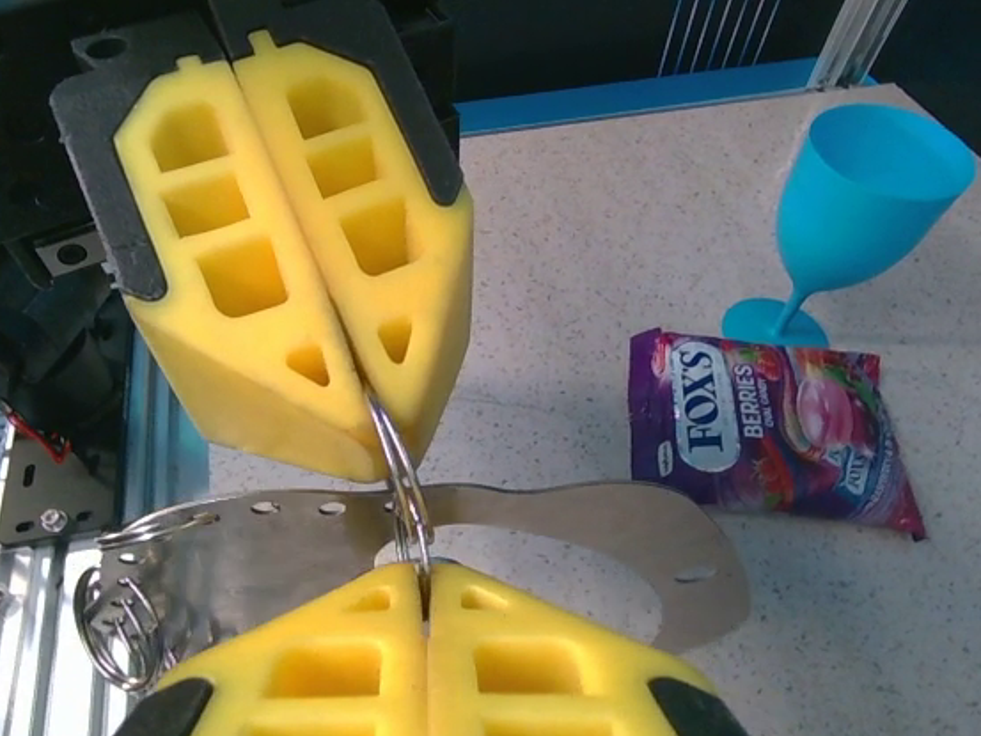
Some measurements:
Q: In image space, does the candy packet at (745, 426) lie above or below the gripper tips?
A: above
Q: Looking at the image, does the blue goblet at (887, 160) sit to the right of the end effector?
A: yes
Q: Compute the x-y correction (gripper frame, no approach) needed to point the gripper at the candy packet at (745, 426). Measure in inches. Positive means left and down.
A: [-7.8, 6.3]
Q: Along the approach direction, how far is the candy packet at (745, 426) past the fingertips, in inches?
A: 11.4
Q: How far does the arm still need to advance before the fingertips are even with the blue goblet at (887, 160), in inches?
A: 13.6
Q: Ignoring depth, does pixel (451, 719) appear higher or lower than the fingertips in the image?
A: lower
